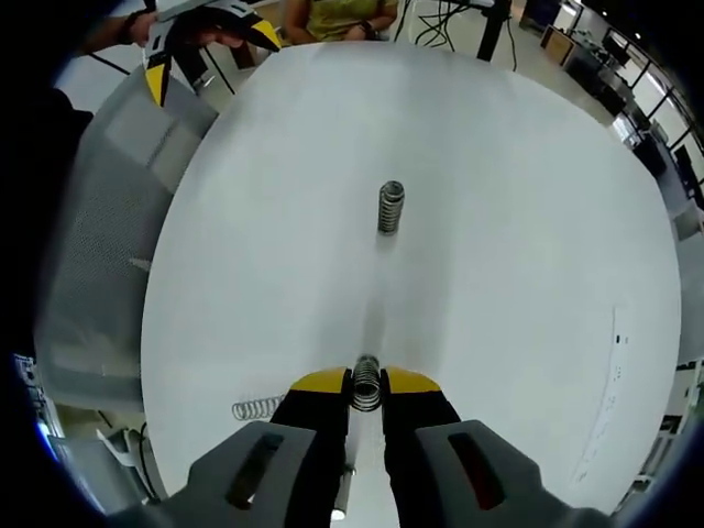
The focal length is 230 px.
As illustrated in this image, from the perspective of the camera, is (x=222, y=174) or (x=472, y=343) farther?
(x=222, y=174)

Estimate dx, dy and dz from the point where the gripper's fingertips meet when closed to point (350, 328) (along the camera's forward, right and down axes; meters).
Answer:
(0.042, -0.013, -0.018)

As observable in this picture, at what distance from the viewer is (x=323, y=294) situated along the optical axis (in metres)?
0.17

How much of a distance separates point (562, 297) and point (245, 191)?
0.33m

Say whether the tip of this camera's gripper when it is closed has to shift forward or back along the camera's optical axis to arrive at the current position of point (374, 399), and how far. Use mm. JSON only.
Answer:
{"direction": "back", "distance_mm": 24}

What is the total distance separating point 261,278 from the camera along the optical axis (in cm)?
17.8

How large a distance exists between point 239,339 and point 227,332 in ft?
0.04

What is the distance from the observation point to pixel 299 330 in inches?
6.60

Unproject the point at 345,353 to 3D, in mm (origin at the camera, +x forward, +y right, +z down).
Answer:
(163, -12, 62)

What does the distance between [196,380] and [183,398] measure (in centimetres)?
3.5

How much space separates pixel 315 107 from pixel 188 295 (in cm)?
24.7

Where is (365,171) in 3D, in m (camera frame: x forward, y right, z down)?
(0.198, 0.003, -0.088)

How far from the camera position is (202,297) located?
175mm

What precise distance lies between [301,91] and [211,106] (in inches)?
5.92

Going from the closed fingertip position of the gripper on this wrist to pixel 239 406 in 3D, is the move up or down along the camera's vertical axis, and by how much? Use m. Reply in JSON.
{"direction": "down", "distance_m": 0.055}

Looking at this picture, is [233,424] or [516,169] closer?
[233,424]

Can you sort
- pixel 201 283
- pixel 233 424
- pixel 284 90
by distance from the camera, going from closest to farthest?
1. pixel 233 424
2. pixel 201 283
3. pixel 284 90

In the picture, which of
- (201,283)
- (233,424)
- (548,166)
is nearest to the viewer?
(233,424)

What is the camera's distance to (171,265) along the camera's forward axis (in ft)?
0.60

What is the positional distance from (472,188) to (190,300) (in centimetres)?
28.5

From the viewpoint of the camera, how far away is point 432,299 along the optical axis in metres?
0.17

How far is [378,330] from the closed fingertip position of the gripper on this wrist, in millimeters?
45

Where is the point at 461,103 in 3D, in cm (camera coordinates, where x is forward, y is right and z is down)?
(22.3, 12.6, -21.0)

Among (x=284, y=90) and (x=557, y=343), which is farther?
(x=284, y=90)

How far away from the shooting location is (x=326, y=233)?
0.606ft

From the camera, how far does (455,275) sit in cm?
17.4

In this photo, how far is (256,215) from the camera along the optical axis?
0.19 m
